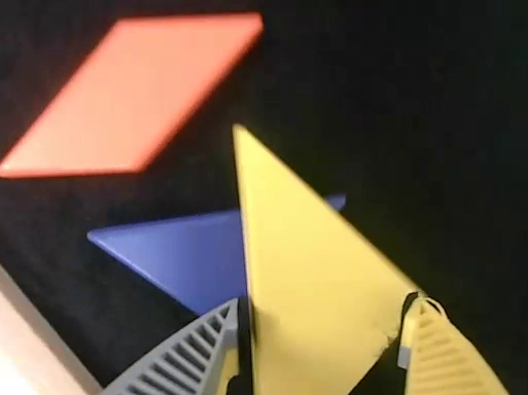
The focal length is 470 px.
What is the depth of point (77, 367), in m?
0.13
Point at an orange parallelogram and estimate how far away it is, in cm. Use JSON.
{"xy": [131, 94], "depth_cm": 12.2}
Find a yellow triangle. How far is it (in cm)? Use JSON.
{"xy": [301, 339], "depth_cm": 12.6}
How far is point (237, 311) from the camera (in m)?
0.12
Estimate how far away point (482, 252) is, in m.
0.14
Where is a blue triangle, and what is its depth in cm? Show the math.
Location: (182, 257)
Opposite edges: (163, 220), (174, 298)
Size in the image = sqrt((174 - 163)^2 + (298 - 220)^2) = 79 px
Physical size: about 2.2 cm
Depth = focal length * physical size / size in the image = 470 * 2.2 / 79 = 13.1 cm
